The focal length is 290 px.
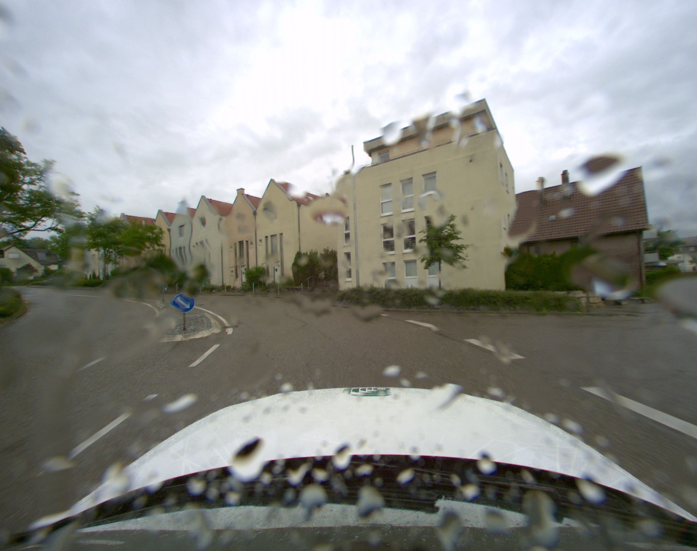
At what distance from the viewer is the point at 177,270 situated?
3454 centimetres

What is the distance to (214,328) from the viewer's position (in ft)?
30.4

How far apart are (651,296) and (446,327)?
907 inches

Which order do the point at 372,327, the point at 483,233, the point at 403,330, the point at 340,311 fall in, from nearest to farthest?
the point at 403,330
the point at 372,327
the point at 340,311
the point at 483,233

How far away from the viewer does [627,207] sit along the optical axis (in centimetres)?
2245

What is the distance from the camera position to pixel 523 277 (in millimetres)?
15926

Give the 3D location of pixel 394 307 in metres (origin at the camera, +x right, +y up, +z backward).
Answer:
(1.99, -1.34, -12.52)

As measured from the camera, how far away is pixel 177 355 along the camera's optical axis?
21.6 ft

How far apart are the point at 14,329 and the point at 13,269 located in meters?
71.6

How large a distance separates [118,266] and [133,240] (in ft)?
42.9

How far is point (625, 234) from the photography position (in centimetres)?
2157

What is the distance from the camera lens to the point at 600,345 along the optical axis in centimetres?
557

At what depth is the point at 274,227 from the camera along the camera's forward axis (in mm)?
28251

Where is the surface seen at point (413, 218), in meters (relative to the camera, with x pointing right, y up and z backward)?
(4.42, 3.83, -19.60)

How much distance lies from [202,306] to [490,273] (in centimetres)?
1483

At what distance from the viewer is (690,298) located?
60.9 feet

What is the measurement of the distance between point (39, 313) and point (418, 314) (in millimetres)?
19362

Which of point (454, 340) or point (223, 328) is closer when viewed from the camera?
point (454, 340)

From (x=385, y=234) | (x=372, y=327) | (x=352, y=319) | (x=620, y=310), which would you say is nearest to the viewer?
(x=372, y=327)

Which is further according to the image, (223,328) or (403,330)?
(223,328)

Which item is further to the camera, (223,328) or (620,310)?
(620,310)

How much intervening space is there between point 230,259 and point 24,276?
54.8 m

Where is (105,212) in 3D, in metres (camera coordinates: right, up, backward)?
(-29.23, 7.49, -36.74)
